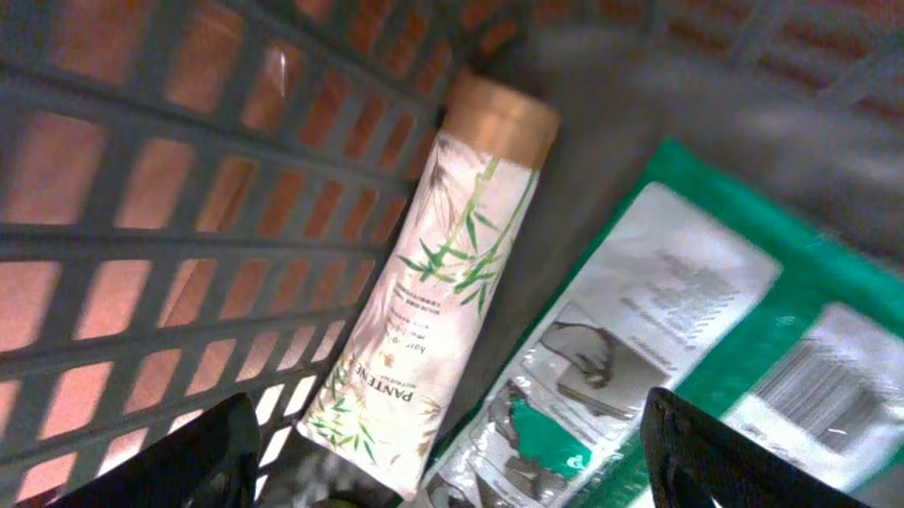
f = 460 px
The lateral offset of the barcode at (811,388) from the gripper fingertips is 0.138 meters to the right.
The gap between the jaw tips and the green packet at (716,305) is about 0.139 meters.
Counting only the direction the gripper points, the barcode at (811,388) is ahead of the jaw tips by 0.063 meters.
